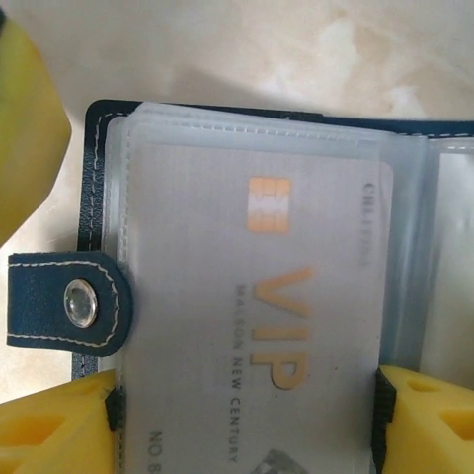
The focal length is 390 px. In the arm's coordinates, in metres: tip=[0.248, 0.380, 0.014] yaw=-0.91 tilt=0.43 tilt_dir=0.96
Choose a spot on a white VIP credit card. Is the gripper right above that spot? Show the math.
White VIP credit card: pixel (270, 296)
Where the gripper would land: (252, 388)
Offset right in the picture ~ 0.005 m
Offset up in the picture ~ 0.024 m
Picture right, in the arm's axes = (cos(yaw), sin(yaw)) = (cos(-0.91), sin(-0.91)) = (0.614, -0.790)
Picture up, in the arm's axes = (-sin(yaw), cos(yaw)) = (0.790, 0.614)
Move = offset right * picture right + offset up * picture up = 0.005 * (0.614, -0.790) + 0.024 * (0.790, 0.614) = (0.022, 0.011) m
Target = tip + move = (0.248, 0.380) + (0.022, 0.011) = (0.270, 0.391) m
Length of the move = sqrt(0.022**2 + 0.011**2) = 0.025 m
Lined up (within 0.02 m)? 0.025 >= 0.02, so no
